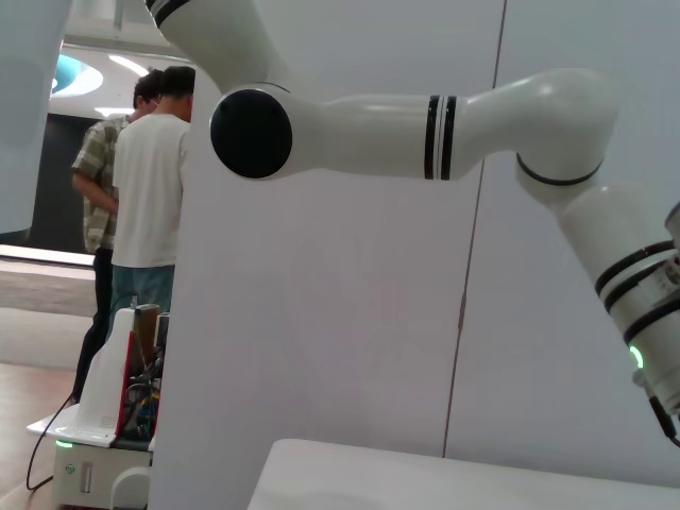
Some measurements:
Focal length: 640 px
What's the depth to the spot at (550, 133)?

40.4 cm

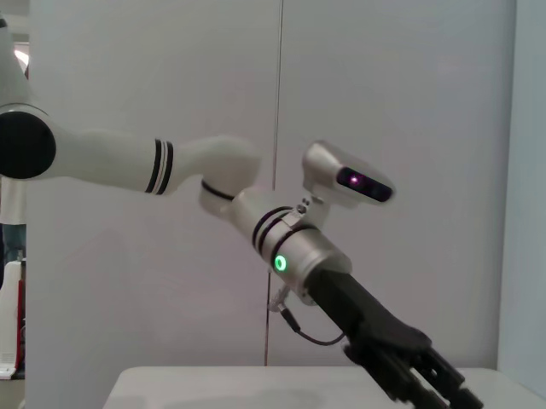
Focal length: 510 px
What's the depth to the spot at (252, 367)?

78.0 cm

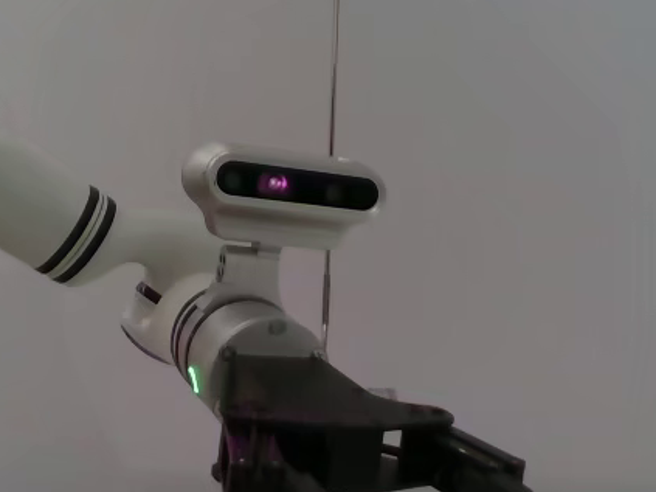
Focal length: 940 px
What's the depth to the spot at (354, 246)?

78.0 cm

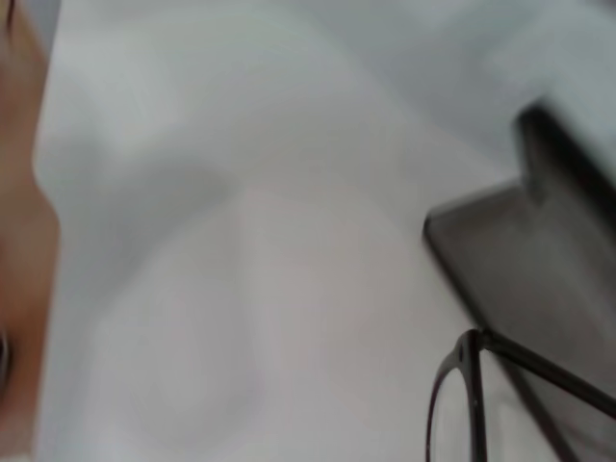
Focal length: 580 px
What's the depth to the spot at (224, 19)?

41.5 cm

